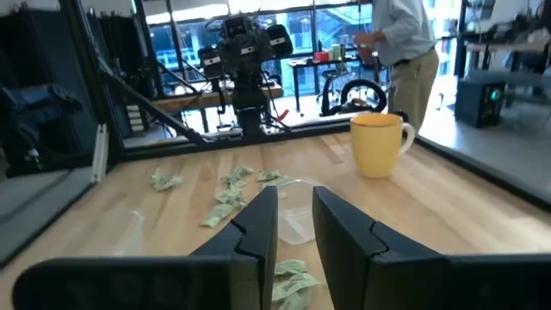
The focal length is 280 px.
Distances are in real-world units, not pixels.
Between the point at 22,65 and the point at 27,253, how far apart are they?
11.736 ft

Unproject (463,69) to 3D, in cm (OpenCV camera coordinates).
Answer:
(251.0, -111.7, 365.6)

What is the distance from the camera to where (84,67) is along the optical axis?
64.0cm

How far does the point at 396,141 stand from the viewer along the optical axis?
1.538ft

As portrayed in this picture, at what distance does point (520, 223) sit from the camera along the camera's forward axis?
348 millimetres

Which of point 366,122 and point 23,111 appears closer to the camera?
point 366,122

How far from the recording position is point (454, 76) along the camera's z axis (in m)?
3.834

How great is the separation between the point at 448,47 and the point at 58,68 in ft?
16.104

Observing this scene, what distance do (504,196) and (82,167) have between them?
90.3cm

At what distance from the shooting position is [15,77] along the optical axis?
2.981 metres

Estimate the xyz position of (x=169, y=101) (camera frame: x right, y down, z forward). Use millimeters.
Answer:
(-626, -320, 1691)

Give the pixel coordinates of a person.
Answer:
(405, 52)

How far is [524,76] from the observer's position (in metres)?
2.676

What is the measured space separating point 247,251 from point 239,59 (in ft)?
1.744

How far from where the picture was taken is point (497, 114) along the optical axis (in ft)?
9.786

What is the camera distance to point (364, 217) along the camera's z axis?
3.07 inches

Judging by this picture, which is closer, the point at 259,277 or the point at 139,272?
the point at 139,272

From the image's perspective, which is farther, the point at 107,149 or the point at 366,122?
the point at 107,149
